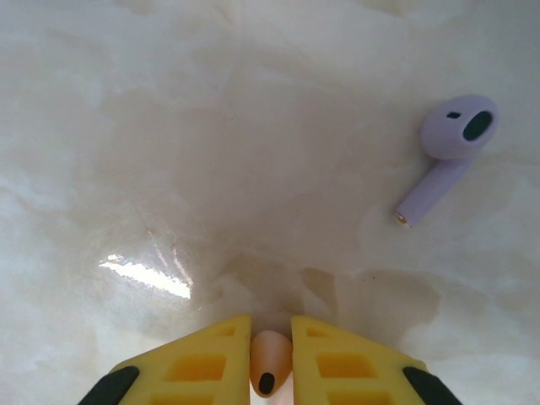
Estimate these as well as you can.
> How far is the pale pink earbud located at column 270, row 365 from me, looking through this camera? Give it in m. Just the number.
0.083
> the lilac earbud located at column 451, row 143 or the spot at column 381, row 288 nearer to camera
lilac earbud located at column 451, row 143
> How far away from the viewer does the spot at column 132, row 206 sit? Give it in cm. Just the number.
8.5
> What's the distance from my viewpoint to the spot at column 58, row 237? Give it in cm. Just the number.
8.8
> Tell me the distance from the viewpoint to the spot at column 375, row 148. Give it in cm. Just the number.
8.1
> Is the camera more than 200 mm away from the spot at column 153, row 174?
Nope.
